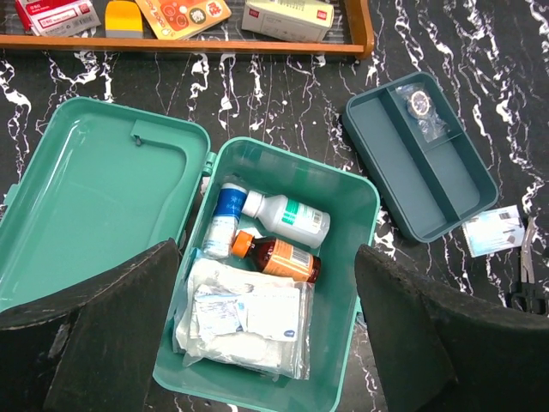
Estimate the offset from the camera to the white bottle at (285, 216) in cm, expressed along x forward, y right, z down. Answer: (37.6, 1.9, 0.9)
